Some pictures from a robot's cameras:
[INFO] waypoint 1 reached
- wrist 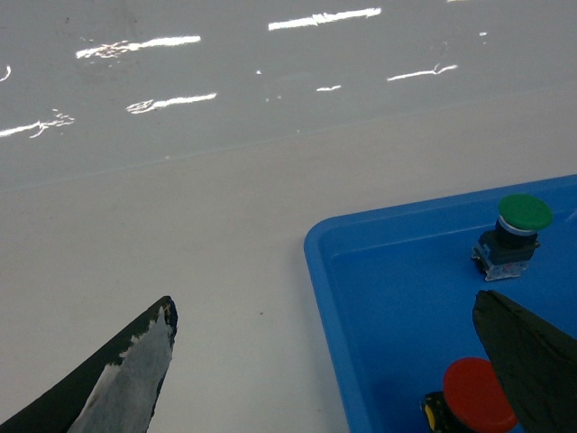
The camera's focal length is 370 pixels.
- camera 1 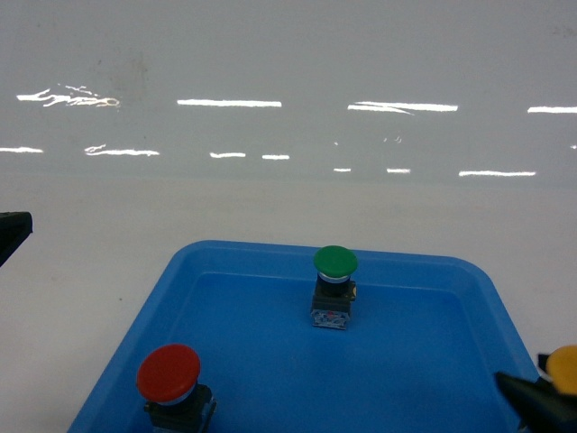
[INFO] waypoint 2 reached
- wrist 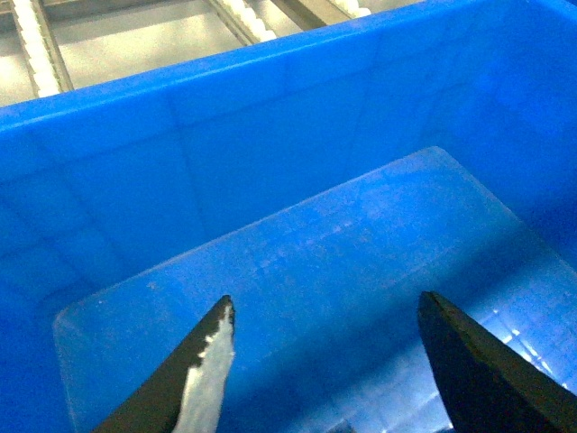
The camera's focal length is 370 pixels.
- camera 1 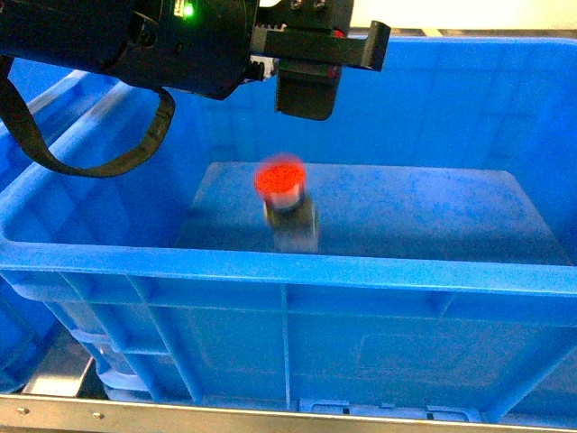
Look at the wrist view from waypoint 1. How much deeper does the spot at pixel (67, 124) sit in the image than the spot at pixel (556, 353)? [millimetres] 404 mm.
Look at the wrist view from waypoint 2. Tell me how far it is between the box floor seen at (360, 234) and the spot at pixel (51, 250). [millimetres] 234 mm.
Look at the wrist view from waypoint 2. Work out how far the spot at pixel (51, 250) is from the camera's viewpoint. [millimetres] 220 mm.
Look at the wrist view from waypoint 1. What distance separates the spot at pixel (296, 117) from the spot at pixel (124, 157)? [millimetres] 248 mm.
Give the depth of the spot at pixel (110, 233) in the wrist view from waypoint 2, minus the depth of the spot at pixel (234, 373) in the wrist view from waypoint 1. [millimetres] -49 mm.
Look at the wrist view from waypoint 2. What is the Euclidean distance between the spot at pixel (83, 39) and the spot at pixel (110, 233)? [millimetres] 640 mm.
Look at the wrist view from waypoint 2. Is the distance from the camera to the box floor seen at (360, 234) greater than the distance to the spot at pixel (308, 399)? Yep.
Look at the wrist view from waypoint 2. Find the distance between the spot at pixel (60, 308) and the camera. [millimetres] 266 mm.
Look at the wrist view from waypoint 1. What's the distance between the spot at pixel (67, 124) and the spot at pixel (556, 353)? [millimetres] 561 mm.
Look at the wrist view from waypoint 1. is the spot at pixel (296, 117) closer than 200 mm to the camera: Nope.
